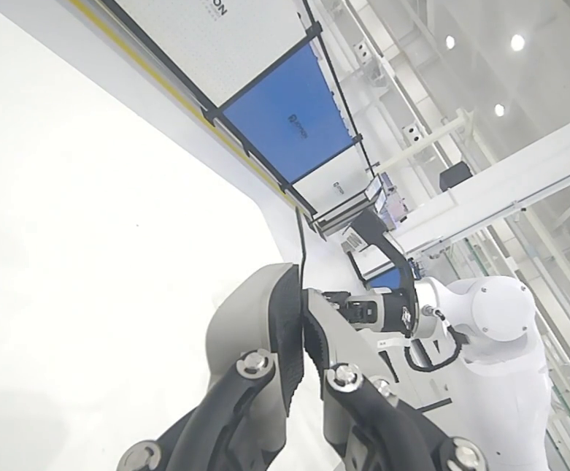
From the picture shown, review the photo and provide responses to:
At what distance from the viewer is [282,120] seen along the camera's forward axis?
2916 millimetres

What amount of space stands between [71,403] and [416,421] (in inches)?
9.40

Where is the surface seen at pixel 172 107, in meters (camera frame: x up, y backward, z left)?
(0.797, -2.306, 0.715)

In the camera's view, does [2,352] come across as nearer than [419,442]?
No

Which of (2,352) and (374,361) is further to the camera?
(2,352)

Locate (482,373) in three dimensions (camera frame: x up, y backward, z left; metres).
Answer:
(-0.155, -0.342, -0.224)

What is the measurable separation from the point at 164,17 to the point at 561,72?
143.27 inches

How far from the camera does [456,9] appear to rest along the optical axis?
4393 millimetres

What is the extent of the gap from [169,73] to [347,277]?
2.596m

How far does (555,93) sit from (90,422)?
4669 millimetres

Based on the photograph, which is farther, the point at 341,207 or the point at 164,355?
the point at 341,207

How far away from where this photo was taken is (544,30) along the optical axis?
3.441 m

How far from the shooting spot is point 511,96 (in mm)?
4020

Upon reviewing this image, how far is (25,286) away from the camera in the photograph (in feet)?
0.787

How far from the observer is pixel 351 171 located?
145.93 inches

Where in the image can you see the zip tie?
[301, 240]

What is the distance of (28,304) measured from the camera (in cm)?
23.4

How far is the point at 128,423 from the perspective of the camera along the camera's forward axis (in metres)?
0.239
